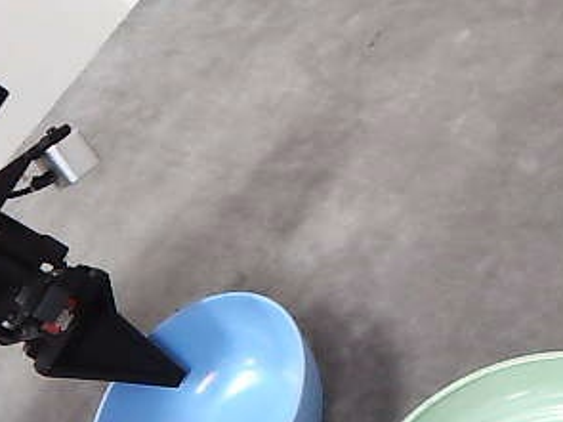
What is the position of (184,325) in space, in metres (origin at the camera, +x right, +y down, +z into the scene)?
(-0.056, 0.066, 0.494)

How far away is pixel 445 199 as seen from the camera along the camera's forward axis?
0.503 meters

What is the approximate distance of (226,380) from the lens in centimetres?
49.5

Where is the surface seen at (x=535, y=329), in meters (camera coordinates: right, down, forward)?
(0.126, 0.058, 0.416)

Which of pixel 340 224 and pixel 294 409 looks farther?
pixel 340 224

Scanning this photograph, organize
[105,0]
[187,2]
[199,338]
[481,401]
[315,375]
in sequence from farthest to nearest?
1. [105,0]
2. [187,2]
3. [199,338]
4. [315,375]
5. [481,401]

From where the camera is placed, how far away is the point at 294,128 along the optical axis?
62.6 cm

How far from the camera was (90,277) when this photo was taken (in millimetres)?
456

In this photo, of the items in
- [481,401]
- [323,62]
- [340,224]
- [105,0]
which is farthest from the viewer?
[105,0]

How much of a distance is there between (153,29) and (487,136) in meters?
0.416

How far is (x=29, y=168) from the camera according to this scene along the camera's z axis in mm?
502

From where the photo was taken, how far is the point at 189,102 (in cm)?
72.4

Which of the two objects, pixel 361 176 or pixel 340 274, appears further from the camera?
pixel 361 176

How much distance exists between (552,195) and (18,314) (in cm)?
28.4

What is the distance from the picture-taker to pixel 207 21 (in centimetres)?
79.0

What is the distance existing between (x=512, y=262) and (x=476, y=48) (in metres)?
0.181

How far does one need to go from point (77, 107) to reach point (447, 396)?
0.540 metres

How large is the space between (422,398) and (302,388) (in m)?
0.066

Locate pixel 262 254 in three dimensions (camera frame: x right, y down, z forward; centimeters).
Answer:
(-1.2, 2.9, 56.3)

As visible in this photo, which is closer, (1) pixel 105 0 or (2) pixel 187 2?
(2) pixel 187 2

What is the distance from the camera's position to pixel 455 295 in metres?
0.456

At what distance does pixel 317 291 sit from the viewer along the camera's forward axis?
0.515 m

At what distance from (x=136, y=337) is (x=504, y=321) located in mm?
199
